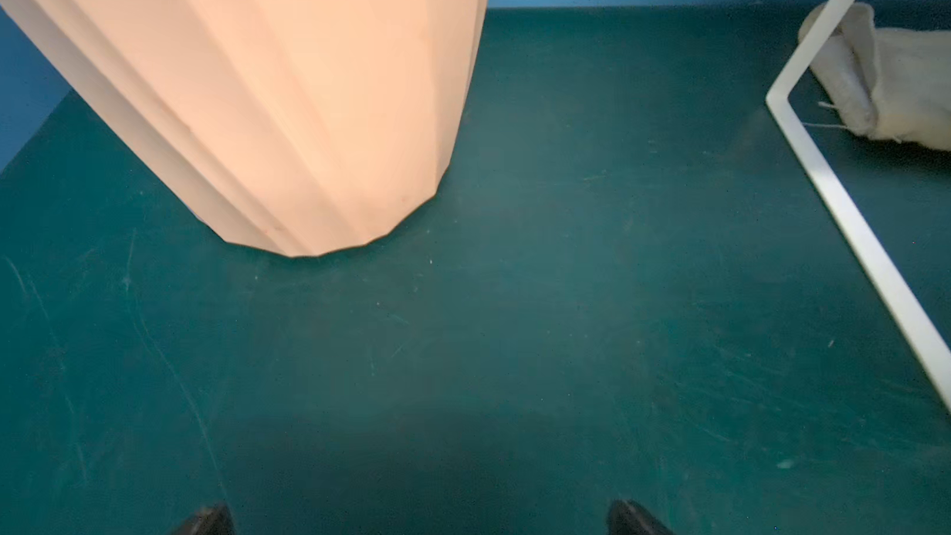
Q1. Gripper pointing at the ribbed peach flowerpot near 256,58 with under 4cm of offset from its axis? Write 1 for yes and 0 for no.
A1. 0

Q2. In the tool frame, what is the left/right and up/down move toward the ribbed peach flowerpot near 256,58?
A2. left by 3.8cm / up by 8.9cm

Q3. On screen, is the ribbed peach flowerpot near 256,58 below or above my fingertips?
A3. above

